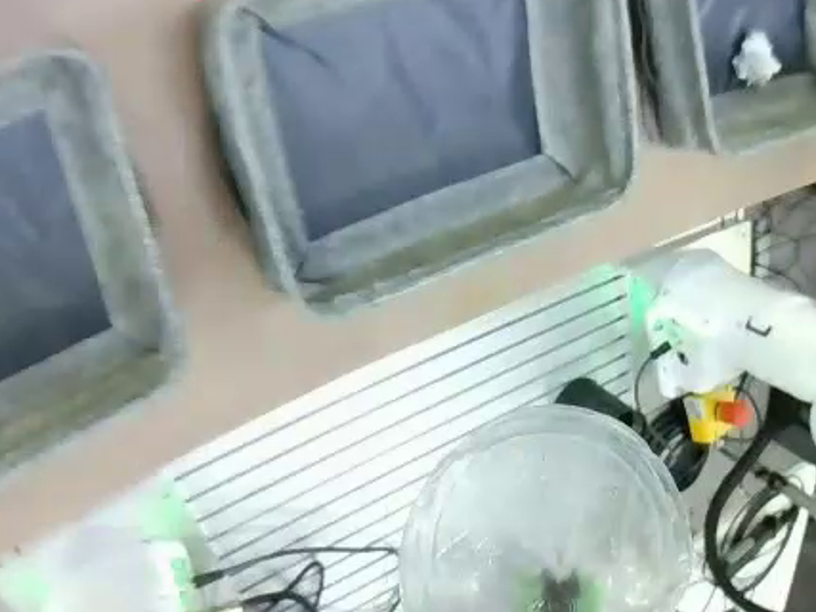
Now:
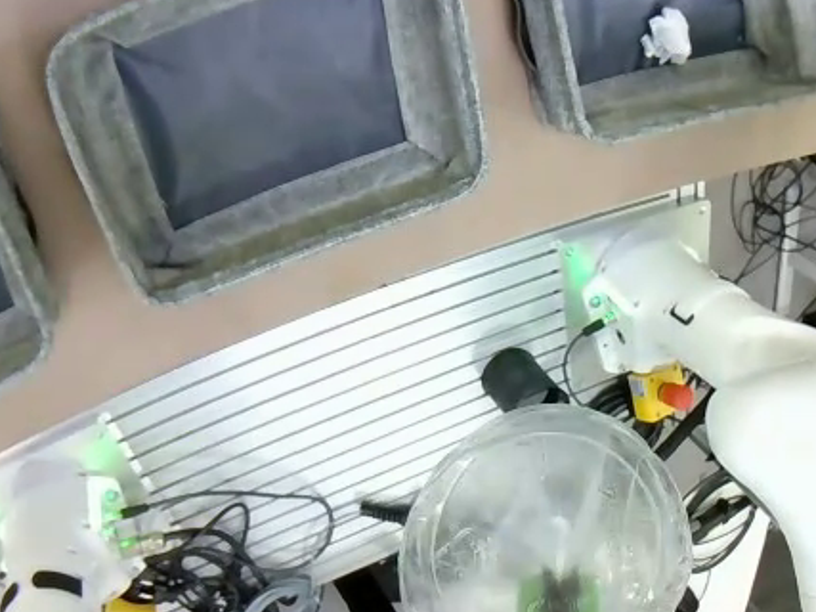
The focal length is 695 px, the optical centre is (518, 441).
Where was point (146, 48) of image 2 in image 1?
[293, 31]
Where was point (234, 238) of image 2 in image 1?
[372, 252]
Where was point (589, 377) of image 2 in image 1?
[649, 403]
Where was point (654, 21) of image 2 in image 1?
[745, 44]
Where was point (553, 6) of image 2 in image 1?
[689, 20]
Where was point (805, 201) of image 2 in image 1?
[776, 229]
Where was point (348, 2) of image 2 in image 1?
[494, 6]
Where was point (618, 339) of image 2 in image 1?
[679, 361]
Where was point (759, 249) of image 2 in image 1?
hidden
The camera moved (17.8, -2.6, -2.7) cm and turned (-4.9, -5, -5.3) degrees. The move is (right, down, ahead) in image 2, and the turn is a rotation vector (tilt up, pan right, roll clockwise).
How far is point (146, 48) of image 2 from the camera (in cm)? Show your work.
Same point in image 1: (293, 31)
Lens distortion: too large to triangulate
Depth by eye: about 39.3 cm
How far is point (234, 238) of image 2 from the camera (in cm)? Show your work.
Same point in image 1: (372, 252)
Lens distortion: too large to triangulate
Depth by eye: about 51.5 cm
